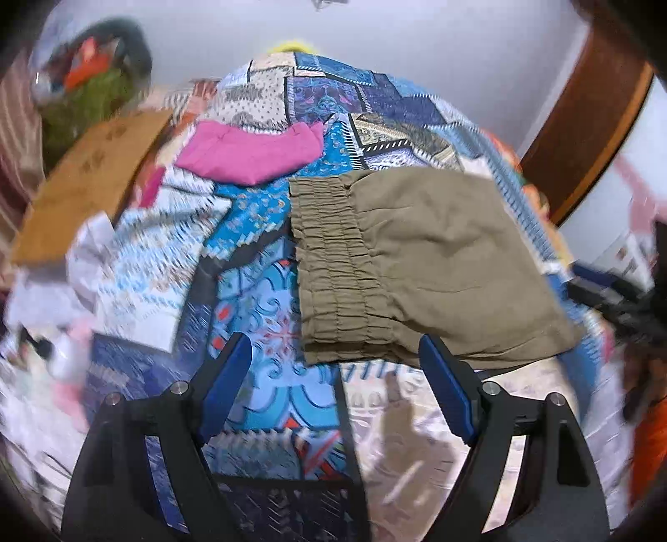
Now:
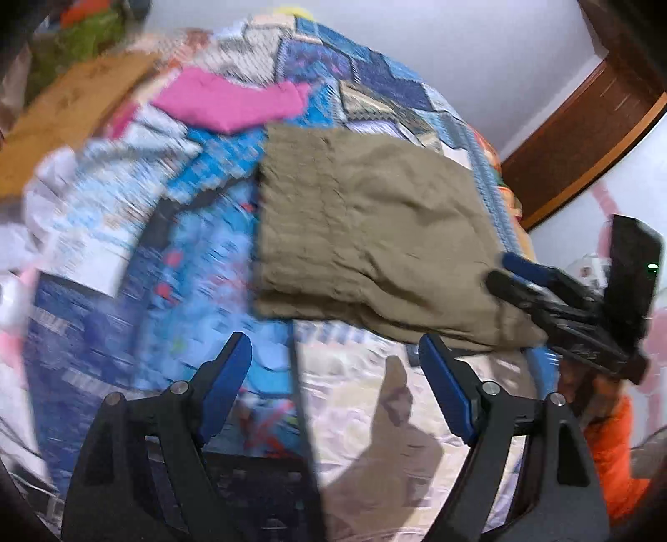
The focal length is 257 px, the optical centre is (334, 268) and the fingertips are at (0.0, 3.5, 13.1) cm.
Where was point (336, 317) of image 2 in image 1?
[375, 357]
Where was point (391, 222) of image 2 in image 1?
[415, 260]
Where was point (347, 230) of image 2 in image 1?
[374, 278]
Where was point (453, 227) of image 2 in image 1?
[478, 251]
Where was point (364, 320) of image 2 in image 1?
[400, 357]
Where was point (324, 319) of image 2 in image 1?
[365, 359]
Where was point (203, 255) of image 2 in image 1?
[249, 311]
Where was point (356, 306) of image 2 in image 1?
[391, 346]
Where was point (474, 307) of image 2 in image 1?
[502, 328]
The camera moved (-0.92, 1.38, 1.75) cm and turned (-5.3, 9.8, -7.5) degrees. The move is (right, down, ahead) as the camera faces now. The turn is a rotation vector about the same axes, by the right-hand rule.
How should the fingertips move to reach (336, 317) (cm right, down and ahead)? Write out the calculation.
Match in image 1: (375, 357)
Lens distortion: too large to triangulate
Depth by eye ≈ 13.7 cm
Right of the camera = (x - centre x) * depth / focal length = (336 - 334) * 13.7 / 257 = 0.1 cm
Down from the camera = (y - centre y) * depth / focal length = (317 - 268) * 13.7 / 257 = 2.6 cm
From the fingertips = (right, down, depth) - fingertips = (0.1, 2.6, 13.7) - (0.0, 3.5, 13.1) = (0.1, -0.9, 0.6) cm
If I closed now, would that point be between the fingertips? maybe
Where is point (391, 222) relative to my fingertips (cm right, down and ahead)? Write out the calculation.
Match in image 1: (415, 260)
Lens distortion: small
Corrected for the turn = (415, 260) rotated by (5.3, -9.8, 7.5) degrees = (371, 244)
Disparity in y = 244 - 222 = 22 px
Pixels from centre = 244 - 268 = -24 px
Depth = (focal length * move down - pixels from centre * move ahead) / disparity = (257 * 1.38 - (-24) * 1.75) / 22 = (354.66 - (-42)) / 22 = 396.66 / 22 = 18.0 cm
Right of the camera ≈ 4.1 cm
Down from the camera ≈ -3.4 cm
From the fingertips = (right, down, depth) - fingertips = (4.1, -3.4, 18.0) - (0.0, 3.5, 13.1) = (4.1, -6.9, 4.9) cm
If I closed now, would that point be between the fingertips? no
